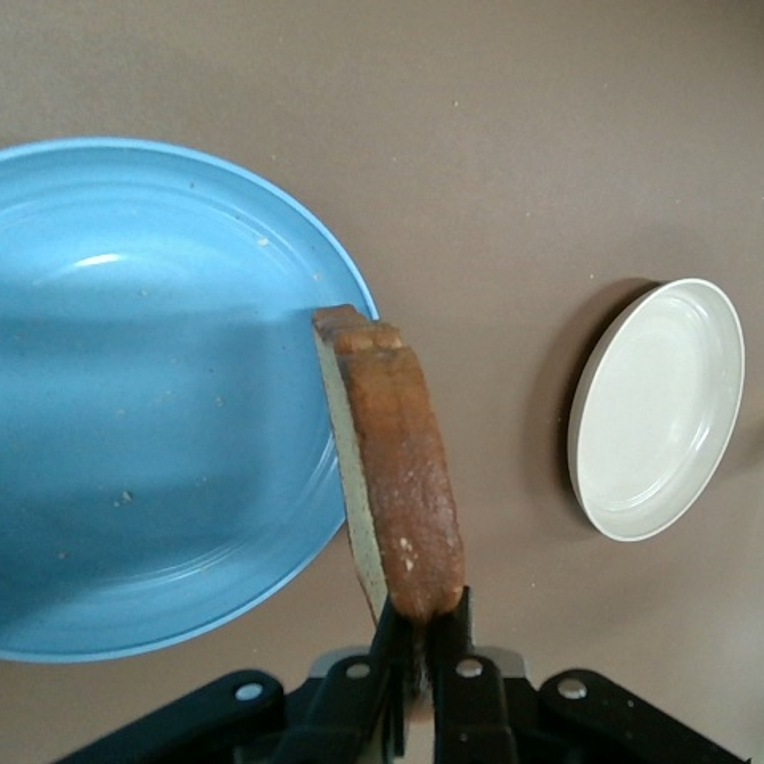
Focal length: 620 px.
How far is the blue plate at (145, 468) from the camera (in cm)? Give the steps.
Physical size ≈ 19.8 cm
Edges: (163, 145), (163, 645)
Apparent size = 645 - 145 = 500 px
Depth = focal length · physical size / apparent size = 620 · 19.8 / 500 = 24.6 cm
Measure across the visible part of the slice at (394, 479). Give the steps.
Physical size ≈ 7.9 cm
Edges: (365, 317), (420, 623)
Apparent size = √((420 - 365)² + (623 - 317)²) = 311 px
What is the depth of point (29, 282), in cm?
21.2
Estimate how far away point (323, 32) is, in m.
0.26
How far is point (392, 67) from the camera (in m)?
0.28
